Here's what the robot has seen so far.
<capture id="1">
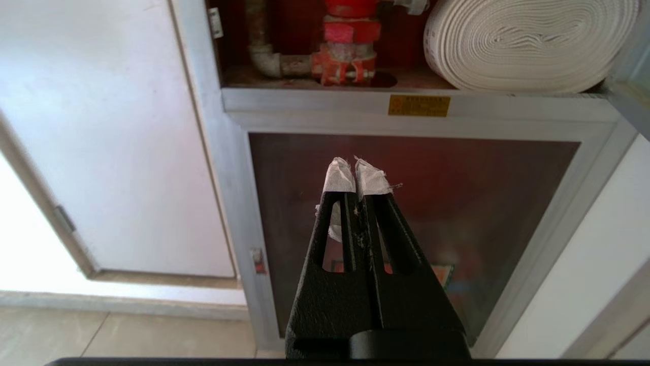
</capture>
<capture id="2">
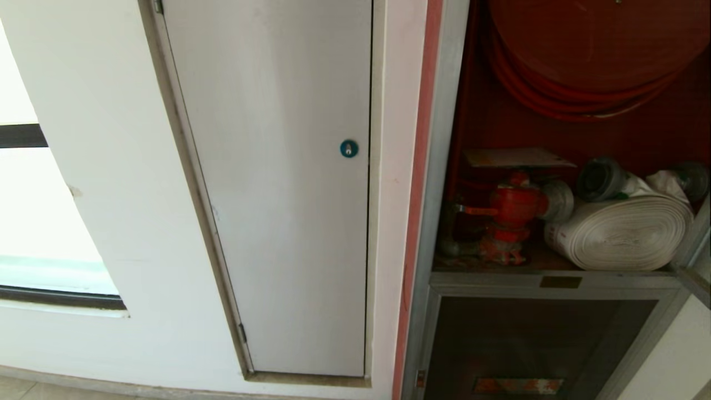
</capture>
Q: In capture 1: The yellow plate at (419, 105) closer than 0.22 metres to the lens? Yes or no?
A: No.
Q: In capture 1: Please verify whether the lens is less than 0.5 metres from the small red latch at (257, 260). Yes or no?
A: No.
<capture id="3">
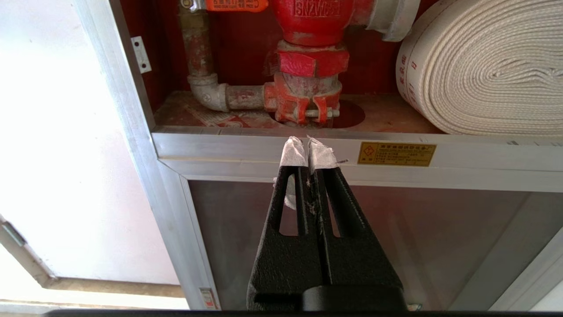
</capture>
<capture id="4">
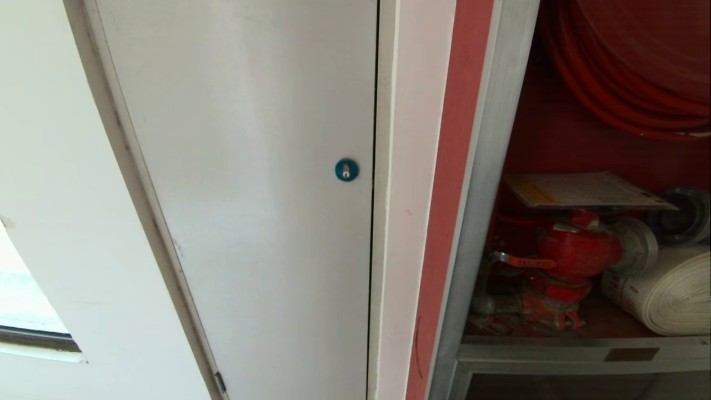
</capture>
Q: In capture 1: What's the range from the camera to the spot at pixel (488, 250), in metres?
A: 0.716
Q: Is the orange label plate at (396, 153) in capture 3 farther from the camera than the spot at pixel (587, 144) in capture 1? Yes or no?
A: No.
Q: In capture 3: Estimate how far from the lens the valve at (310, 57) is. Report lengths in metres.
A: 0.344
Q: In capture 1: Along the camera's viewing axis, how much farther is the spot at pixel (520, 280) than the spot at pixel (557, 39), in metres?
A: 0.274
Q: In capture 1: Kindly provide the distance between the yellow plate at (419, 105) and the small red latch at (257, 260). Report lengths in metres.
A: 0.490
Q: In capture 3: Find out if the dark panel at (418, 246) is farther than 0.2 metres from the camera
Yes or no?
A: Yes.
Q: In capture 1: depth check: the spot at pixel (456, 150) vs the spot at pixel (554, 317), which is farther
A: spot at pixel (554, 317)
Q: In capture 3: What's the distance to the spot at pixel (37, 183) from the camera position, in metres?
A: 0.748
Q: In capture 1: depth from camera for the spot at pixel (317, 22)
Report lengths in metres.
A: 0.603
